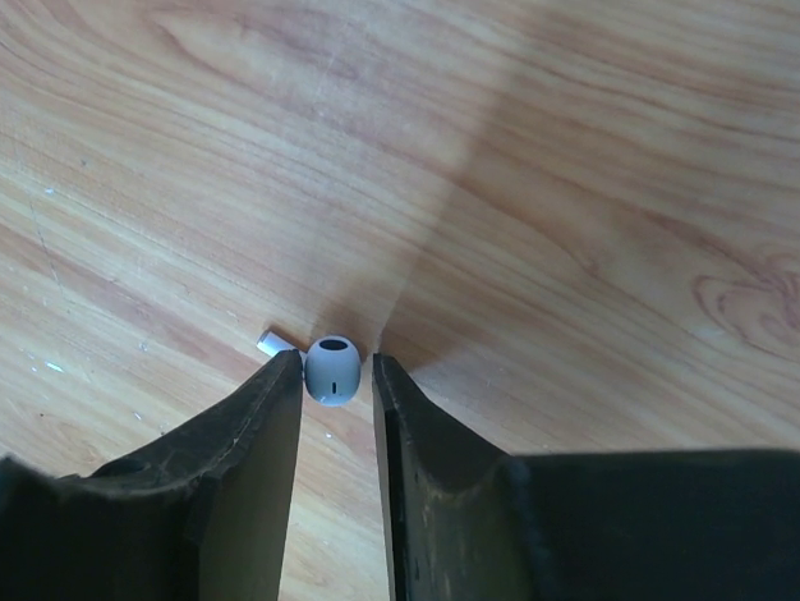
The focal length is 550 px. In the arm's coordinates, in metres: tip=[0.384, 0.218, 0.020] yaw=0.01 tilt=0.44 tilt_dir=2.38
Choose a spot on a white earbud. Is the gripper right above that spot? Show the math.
White earbud: pixel (331, 358)
Spot straight below the gripper: (339, 363)
Gap right in the picture ≈ -0.001 m
Gap up in the picture ≈ 0.003 m
Picture right, in the arm's axes = (cos(yaw), sin(yaw)) = (cos(0.01), sin(0.01)) = (1.000, 0.010)
Picture up, in the arm's axes = (-sin(yaw), cos(yaw)) = (-0.010, 1.000)
Move = gap right × picture right + gap up × picture up = -0.001 × (1.000, 0.010) + 0.003 × (-0.010, 1.000) = (-0.001, 0.003) m
Goal = tip + move = (0.384, 0.218) + (-0.001, 0.003) = (0.383, 0.221) m
Length of the move = √((-0.001)² + 0.003²) = 0.003 m
Lined up (within 0.02 m)? 0.003 < 0.02, so yes
